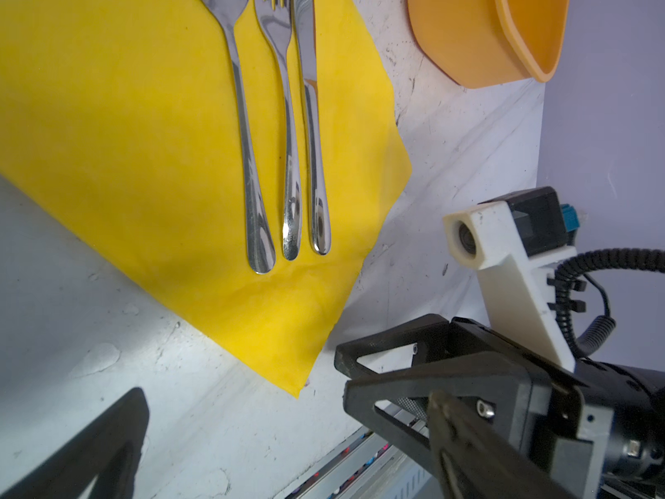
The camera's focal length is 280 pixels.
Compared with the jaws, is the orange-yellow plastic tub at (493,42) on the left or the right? right
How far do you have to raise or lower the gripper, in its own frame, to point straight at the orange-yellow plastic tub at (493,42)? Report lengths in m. up by 0.118 m
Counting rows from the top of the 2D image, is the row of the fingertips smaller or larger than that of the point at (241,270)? larger
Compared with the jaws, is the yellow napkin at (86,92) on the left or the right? left
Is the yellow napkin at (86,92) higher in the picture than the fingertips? yes
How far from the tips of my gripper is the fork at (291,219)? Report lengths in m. 0.097 m
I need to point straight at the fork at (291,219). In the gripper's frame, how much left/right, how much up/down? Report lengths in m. right by 0.002 m, then up by 0.027 m
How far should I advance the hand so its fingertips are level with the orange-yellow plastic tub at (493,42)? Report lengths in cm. 16.8 cm
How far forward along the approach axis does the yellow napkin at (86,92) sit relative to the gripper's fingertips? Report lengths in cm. 5.8 cm
